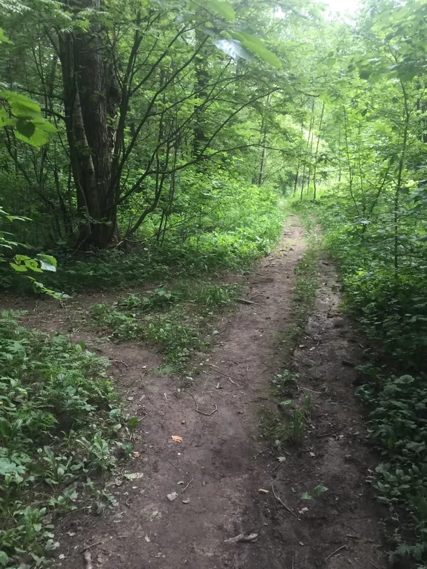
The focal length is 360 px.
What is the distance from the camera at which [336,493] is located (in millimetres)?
3027

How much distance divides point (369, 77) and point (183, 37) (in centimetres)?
298

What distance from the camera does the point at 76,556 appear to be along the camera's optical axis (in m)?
2.51

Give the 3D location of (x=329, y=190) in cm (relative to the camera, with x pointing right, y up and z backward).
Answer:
(550, 448, -1717)

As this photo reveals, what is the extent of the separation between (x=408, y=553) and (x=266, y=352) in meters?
2.92

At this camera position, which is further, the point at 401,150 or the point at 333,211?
the point at 333,211

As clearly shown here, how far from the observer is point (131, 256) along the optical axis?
322 inches

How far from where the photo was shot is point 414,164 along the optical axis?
6.18 metres

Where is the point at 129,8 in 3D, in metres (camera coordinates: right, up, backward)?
(-1.33, 4.40, -5.69)

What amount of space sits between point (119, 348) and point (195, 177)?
7029 mm

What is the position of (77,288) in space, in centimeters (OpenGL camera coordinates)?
(-259, -8, -688)

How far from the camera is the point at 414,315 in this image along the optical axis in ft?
15.4

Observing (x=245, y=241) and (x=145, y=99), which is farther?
(x=245, y=241)

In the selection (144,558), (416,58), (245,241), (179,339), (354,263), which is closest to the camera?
(144,558)

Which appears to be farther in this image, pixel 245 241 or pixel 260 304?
pixel 245 241

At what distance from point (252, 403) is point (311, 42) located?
7594 mm

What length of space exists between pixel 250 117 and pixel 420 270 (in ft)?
16.3

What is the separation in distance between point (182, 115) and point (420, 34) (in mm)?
5056

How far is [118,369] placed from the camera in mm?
4585

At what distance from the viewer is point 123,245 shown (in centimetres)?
866

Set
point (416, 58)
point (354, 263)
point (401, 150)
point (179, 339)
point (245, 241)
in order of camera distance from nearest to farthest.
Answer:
point (416, 58), point (179, 339), point (401, 150), point (354, 263), point (245, 241)

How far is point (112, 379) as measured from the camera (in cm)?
430

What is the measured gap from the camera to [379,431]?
135 inches
